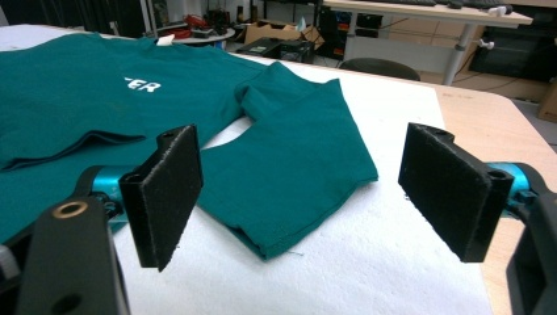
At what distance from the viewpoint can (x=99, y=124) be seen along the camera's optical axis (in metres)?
0.23

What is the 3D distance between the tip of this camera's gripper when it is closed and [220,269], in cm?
6.9

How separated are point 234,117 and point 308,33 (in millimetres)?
2346

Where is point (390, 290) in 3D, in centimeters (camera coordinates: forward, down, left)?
(13.8, 6.5, -5.5)

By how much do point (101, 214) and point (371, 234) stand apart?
0.470 feet

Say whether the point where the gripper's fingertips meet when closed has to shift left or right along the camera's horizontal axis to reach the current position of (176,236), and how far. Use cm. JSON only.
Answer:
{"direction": "left", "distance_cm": 4.1}

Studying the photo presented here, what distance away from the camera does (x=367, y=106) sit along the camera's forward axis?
320 mm

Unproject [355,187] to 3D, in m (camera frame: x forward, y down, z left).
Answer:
(0.189, 0.019, -0.052)

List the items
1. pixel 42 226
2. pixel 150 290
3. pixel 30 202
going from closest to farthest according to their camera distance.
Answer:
pixel 42 226
pixel 150 290
pixel 30 202

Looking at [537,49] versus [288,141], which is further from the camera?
[537,49]

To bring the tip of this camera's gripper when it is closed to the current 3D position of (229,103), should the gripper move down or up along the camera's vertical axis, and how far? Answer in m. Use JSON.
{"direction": "up", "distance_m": 0.066}

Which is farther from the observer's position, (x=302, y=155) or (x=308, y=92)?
(x=308, y=92)

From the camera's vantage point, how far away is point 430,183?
0.313 ft

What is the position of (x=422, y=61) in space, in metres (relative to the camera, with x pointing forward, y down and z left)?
(1.499, -0.514, -0.767)

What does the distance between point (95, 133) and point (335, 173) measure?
0.18 metres

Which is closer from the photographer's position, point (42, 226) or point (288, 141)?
point (42, 226)

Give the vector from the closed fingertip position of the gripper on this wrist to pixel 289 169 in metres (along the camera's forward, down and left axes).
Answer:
(0.101, 0.001, 0.000)

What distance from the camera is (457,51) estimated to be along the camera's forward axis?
4.492ft

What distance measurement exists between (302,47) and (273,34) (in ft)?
2.48

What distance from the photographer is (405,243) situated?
162 millimetres

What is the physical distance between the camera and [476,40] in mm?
1731

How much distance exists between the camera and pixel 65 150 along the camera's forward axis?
8.24 inches

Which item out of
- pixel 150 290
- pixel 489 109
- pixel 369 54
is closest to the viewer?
pixel 150 290

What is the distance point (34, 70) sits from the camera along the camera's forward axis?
0.34 meters

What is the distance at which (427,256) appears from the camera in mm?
155

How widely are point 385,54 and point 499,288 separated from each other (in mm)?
1627

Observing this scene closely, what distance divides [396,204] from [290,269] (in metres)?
0.09
